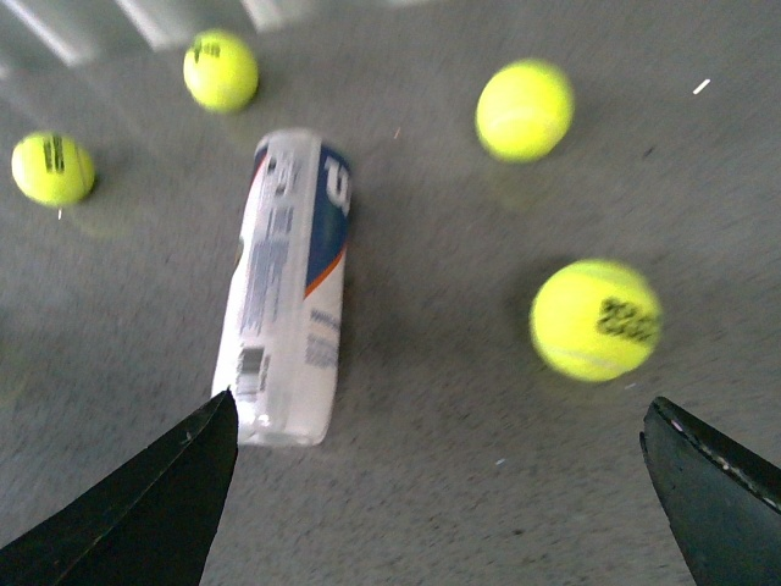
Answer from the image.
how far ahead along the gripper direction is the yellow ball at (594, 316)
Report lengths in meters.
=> Roughly 0.130m.
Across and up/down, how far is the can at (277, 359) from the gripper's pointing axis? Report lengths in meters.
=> The gripper should go 0.073m left and 0.099m down.
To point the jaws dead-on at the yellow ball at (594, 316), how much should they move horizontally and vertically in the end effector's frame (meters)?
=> Move 0.093m right and 0.059m down.
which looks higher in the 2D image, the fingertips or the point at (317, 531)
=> In the 2D image, the fingertips appear higher than the point at (317, 531).
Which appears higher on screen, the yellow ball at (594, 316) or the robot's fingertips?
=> The yellow ball at (594, 316) is higher in the picture.
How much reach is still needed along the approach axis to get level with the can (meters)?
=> 0.146m ahead.
